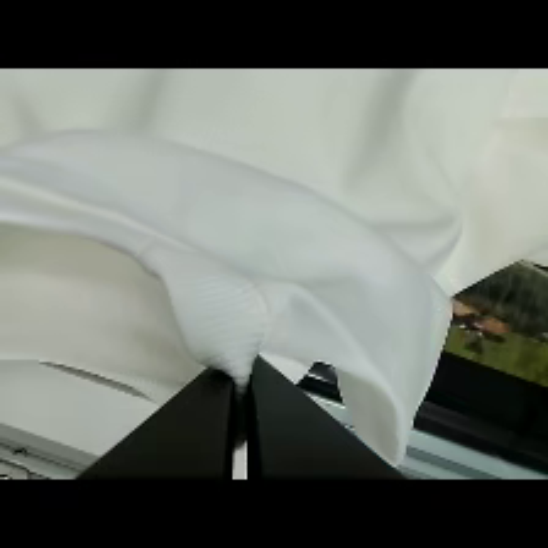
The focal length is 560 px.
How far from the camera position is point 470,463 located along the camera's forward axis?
44.7 cm

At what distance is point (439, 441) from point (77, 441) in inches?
11.42

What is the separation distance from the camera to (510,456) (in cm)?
44.3

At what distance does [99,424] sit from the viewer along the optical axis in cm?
44.7

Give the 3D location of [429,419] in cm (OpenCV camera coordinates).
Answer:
(15.1, 9.4, 44.3)

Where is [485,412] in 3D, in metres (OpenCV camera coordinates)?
(0.191, 0.087, 0.436)

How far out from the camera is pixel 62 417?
44.8cm

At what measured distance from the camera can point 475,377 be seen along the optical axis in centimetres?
42.4

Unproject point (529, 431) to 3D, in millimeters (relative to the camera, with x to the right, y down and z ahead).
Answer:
(225, 102, 436)

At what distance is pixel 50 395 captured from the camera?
17.46 inches

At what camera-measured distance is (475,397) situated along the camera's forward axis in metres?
0.432

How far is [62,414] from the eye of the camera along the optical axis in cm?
44.7

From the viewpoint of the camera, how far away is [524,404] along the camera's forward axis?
42.9 centimetres
